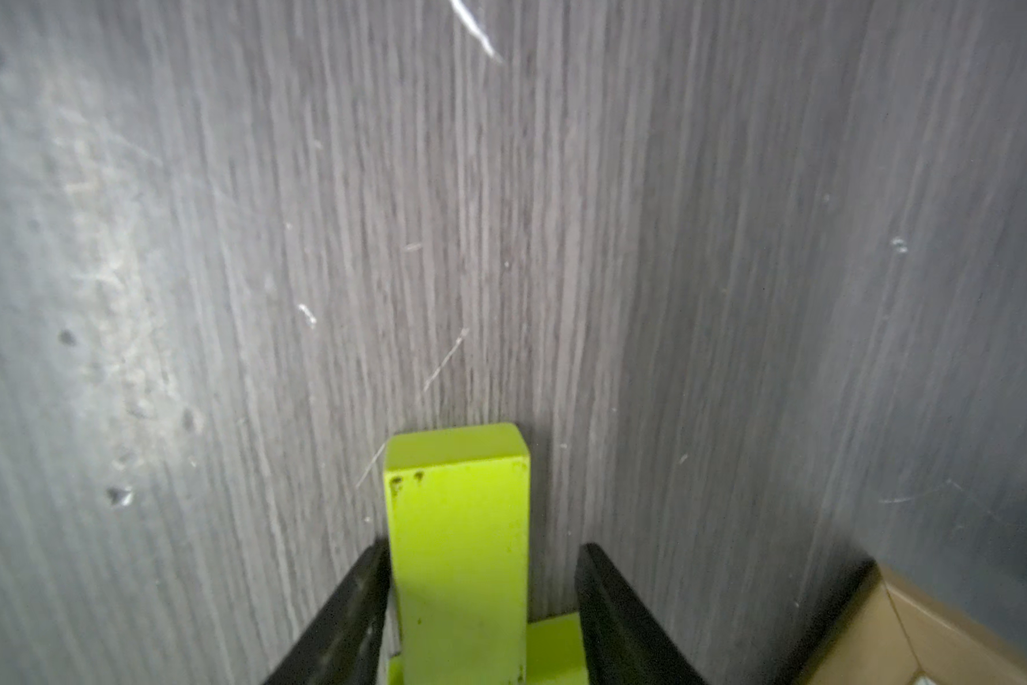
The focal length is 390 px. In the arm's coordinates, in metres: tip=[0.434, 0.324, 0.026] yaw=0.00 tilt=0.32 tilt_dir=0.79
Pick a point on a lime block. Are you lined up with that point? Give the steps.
Lime block: pixel (459, 520)
Spot straight below the gripper: (493, 562)
Gap right in the picture ≈ -0.010 m
Gap up in the picture ≈ 0.022 m
Picture right, in the arm's axes = (cos(yaw), sin(yaw)) = (cos(0.00), sin(0.00)) = (1.000, 0.000)
Picture up, in the arm's axes = (-sin(yaw), cos(yaw)) = (0.000, 1.000)
Move = gap right * picture right + gap up * picture up = -0.010 * (1.000, 0.000) + 0.022 * (0.000, 1.000) = (-0.010, 0.022) m
New position = tip + move = (0.434, 0.324) + (-0.010, 0.022) = (0.424, 0.346) m
Distance to move = sqrt((-0.010)^2 + 0.022^2) = 0.024 m
Lined up (within 0.02 m)? 0.024 >= 0.02, so no
